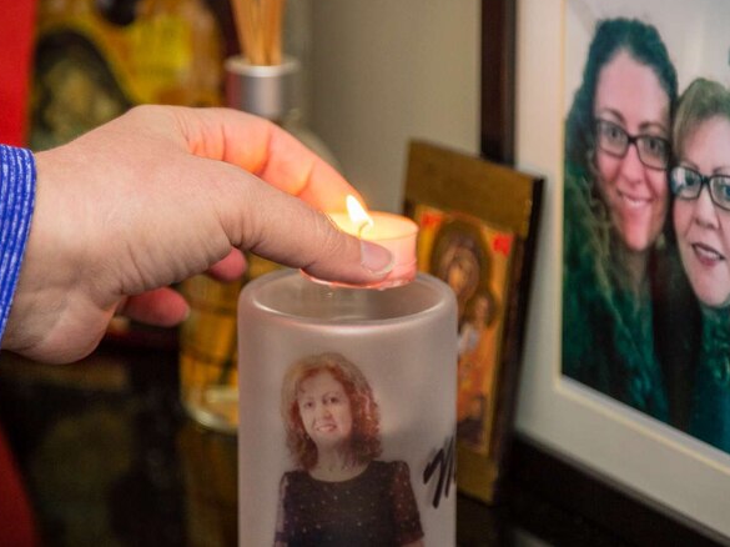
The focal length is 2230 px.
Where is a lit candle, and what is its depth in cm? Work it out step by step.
Location: (383, 236)
Opposite edges: (347, 202), (417, 271)
Span in the image = √((417 − 347)² + (271 − 202)²) = 98 px
Physical span ≈ 3.2 cm
Depth = focal length × physical span / span in the image = 2230 × 3.2 / 98 = 72.8 cm
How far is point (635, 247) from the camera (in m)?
0.75
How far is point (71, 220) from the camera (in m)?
0.67
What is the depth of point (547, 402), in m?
0.80
